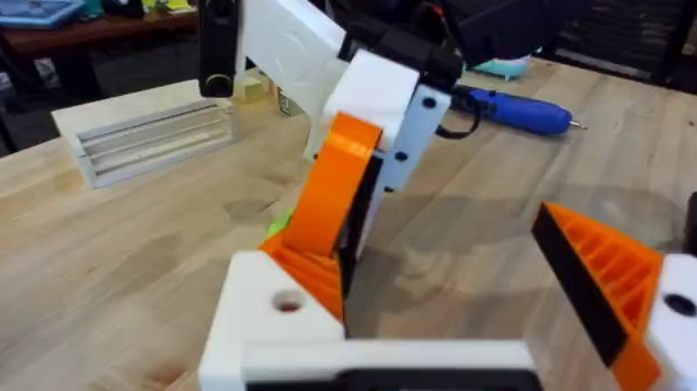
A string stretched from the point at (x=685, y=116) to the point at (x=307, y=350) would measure 84.7 centimeters.
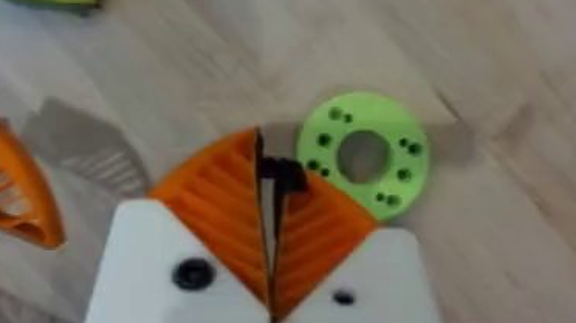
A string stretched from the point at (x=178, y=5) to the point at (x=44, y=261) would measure 20.3 centimeters.
